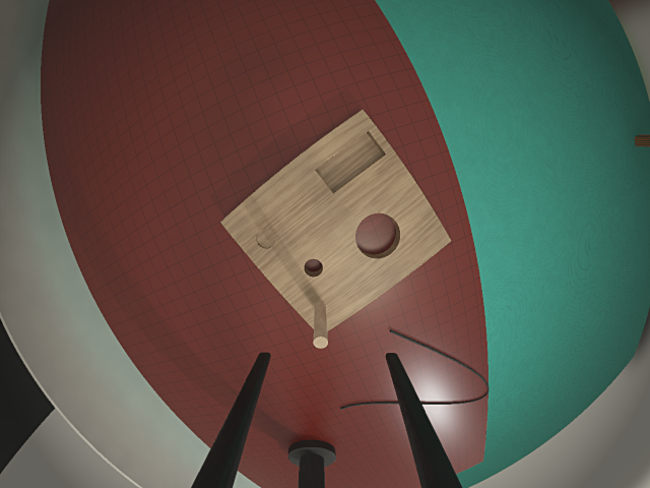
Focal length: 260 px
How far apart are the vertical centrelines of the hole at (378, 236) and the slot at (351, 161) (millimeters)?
Approximately 83 millimetres

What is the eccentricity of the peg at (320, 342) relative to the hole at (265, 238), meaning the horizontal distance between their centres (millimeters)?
Approximately 97 millimetres

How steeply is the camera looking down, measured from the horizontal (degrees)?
Approximately 76°

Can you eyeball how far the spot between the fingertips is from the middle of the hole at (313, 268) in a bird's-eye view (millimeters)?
Approximately 12 millimetres

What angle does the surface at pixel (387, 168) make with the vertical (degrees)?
Approximately 90°

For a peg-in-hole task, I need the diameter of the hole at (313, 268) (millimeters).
Approximately 20 millimetres

